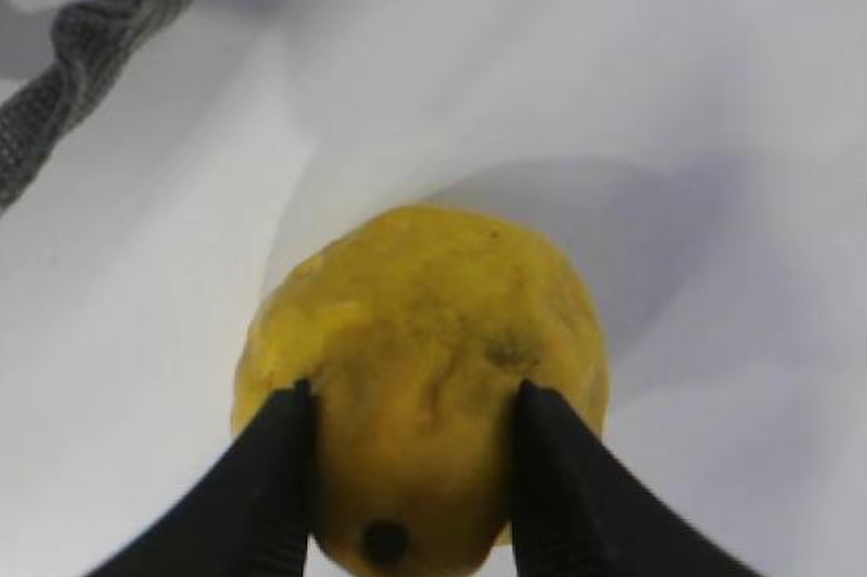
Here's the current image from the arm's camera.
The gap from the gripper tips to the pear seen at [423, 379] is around 12 millimeters.
